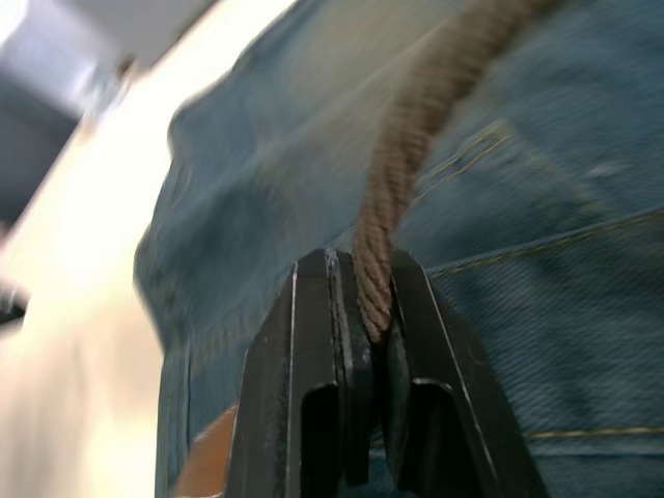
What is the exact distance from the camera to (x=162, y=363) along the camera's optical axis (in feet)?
0.660

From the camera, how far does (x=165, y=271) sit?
0.241 metres

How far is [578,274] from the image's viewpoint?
0.339ft

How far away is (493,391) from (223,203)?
195 mm

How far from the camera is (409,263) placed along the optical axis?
0.075 meters

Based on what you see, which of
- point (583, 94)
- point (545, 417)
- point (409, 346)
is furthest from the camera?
point (583, 94)

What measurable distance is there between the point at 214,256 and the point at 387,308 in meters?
0.175

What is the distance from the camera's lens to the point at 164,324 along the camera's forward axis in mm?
223

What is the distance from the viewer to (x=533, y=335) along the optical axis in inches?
4.04

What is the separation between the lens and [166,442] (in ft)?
0.602

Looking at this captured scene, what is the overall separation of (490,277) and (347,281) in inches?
2.52

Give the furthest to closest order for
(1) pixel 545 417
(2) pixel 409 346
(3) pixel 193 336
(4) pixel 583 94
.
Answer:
(3) pixel 193 336 → (4) pixel 583 94 → (1) pixel 545 417 → (2) pixel 409 346

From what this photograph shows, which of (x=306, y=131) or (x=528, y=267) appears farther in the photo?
(x=306, y=131)

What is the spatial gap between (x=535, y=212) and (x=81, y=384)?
27.4 centimetres

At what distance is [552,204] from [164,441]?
0.187m

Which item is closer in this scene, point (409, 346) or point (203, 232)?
point (409, 346)

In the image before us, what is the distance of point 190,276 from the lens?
23.0 centimetres

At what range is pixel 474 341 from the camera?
0.209 ft

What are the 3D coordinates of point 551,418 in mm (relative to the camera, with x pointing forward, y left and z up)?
(92, -50, -40)

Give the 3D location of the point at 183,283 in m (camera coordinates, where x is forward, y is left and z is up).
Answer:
(0.231, 0.086, -0.022)

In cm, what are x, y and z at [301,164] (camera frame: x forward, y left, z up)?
(20.4, 1.6, 4.0)

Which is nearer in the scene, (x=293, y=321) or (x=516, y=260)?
(x=293, y=321)

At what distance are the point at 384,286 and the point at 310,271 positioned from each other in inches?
0.51
